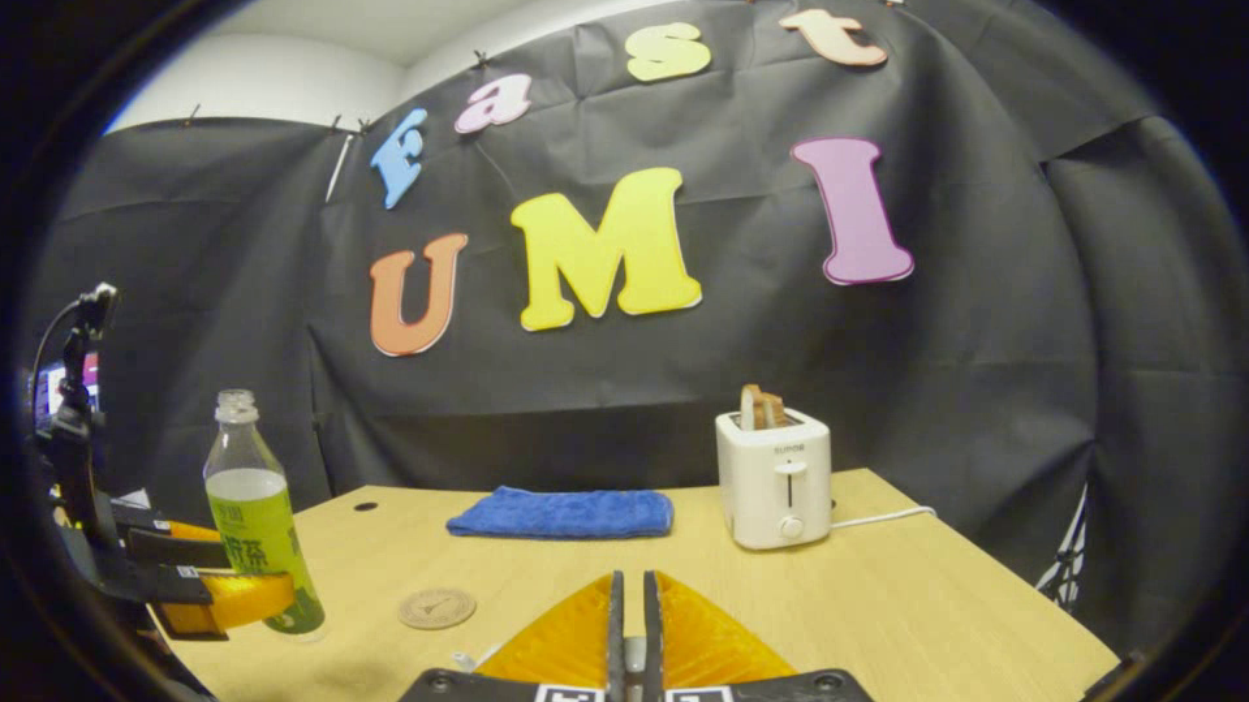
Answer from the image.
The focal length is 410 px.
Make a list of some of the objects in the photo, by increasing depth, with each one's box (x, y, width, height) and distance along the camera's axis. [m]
1. round wooden coaster: [397, 587, 78, 42]; 0.363 m
2. white toaster: [715, 408, 117, 142]; 0.442 m
3. colorful letter sign: [791, 138, 123, 147]; 0.555 m
4. blue towel: [447, 486, 226, 53]; 0.624 m
5. colorful letter sign: [512, 168, 190, 163]; 0.702 m
6. colorful letter sign: [455, 74, 76, 60]; 0.781 m
7. colorful letter sign: [370, 233, 98, 124]; 0.867 m
8. colorful letter sign: [370, 108, 57, 100]; 0.887 m

